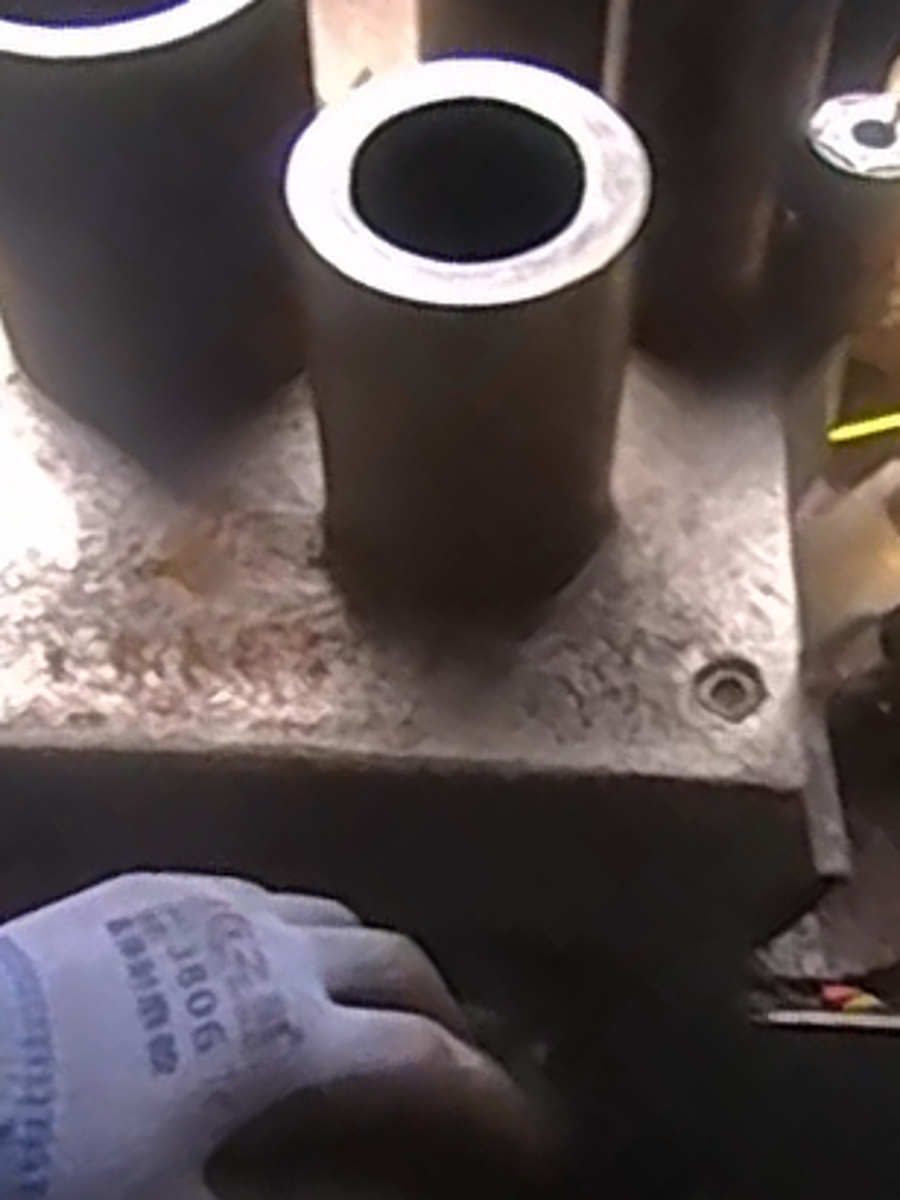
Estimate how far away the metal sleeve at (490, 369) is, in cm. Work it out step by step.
Opposite edges: (468, 58), (468, 613)
Physical size ≈ 15.5 cm
Apparent size = 613 − 58 = 555 px
Focal length ≈ 1650 px
Depth = focal length × physical size / apparent size = 1650 × 15.5 / 555 = 46.1 cm
